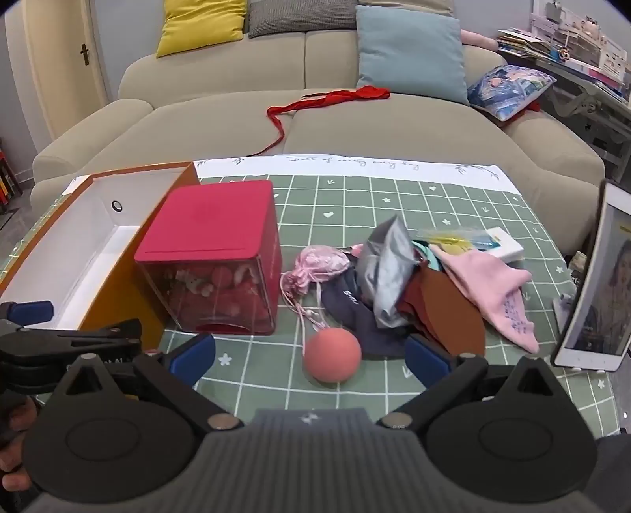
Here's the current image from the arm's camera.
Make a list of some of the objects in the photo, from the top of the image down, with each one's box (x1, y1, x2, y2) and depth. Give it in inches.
- light blue pillow: [356, 6, 469, 105], 32.4 in
- pink cloth: [461, 29, 499, 52], 34.0 in
- red fabric strap: [248, 85, 390, 156], 31.5 in
- open cardboard box: [0, 162, 199, 350], 14.3 in
- red plastic box: [135, 180, 282, 334], 8.8 in
- pink cloth: [429, 245, 539, 353], 11.8 in
- pink drawstring pouch: [280, 245, 350, 355], 12.8 in
- pink ball: [211, 266, 233, 289], 9.6 in
- dark navy cloth: [321, 267, 409, 358], 12.0 in
- brown felt cloth: [397, 268, 485, 356], 10.5 in
- pink ball: [303, 328, 362, 383], 9.5 in

